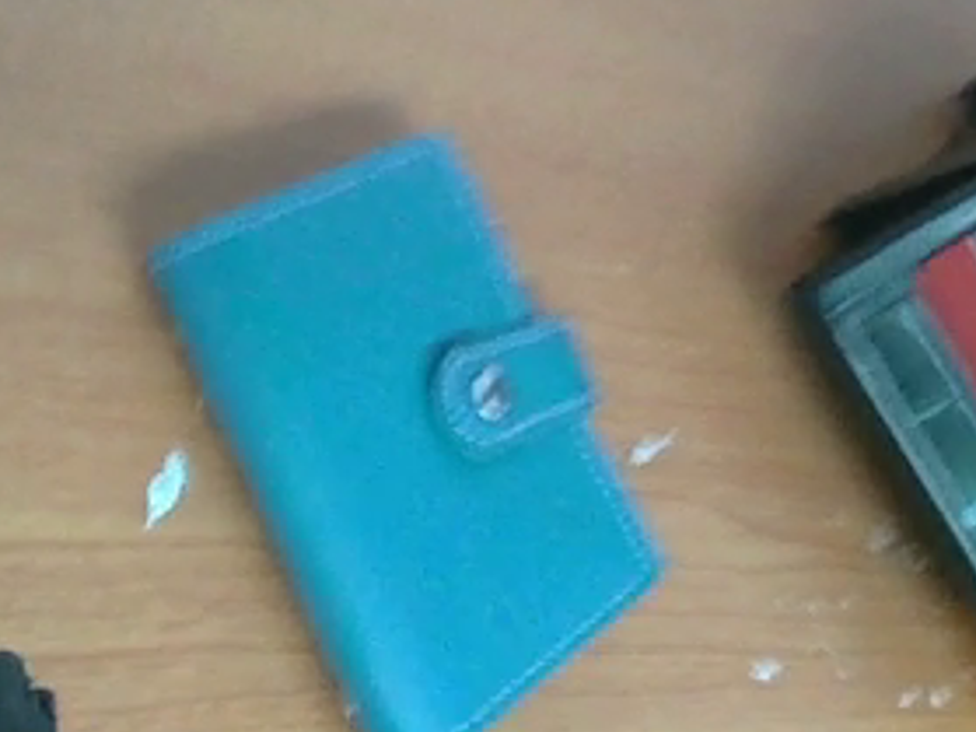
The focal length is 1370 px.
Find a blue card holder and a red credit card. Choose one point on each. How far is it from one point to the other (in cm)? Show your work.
Blue card holder: pixel (397, 397), depth ≈ 25.7 cm
Red credit card: pixel (963, 292), depth ≈ 37.3 cm
Offset across the image ≈ 13.9 cm
Depth offset = 37.3 - 25.7 = 11.6 cm
Straight-line distance = √(offset across the image² + depth offset²) = √(13.9² + 11.6²) = 18.1 cm
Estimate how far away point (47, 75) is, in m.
0.254
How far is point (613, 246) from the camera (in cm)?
33.2
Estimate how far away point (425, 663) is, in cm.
24.4
